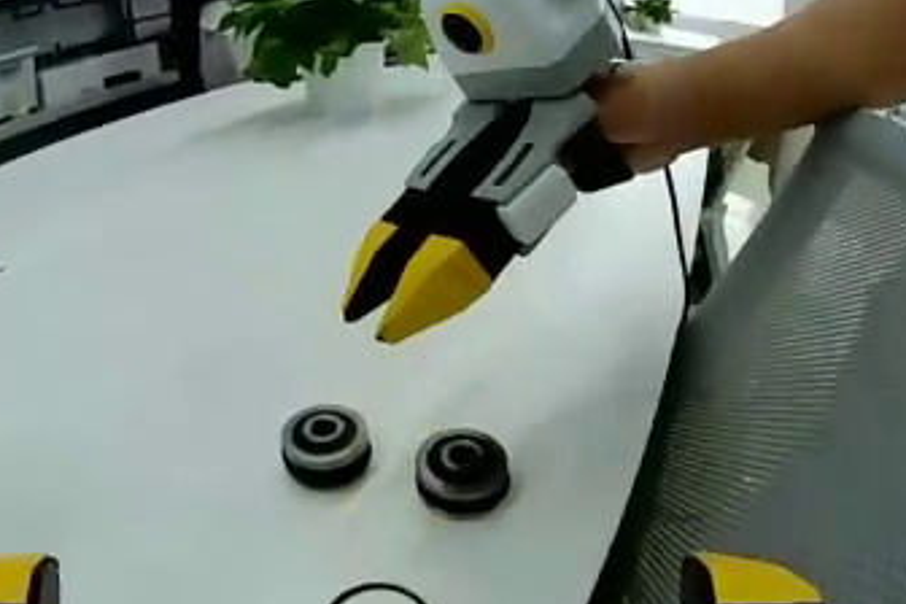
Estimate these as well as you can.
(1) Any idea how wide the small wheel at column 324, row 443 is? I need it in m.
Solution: 0.042 metres
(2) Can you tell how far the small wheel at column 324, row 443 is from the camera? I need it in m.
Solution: 0.259 metres
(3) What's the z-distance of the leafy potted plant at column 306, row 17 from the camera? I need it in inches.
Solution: 32.5 inches
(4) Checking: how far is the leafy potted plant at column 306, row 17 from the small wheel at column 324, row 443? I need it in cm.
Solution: 77.9 centimetres
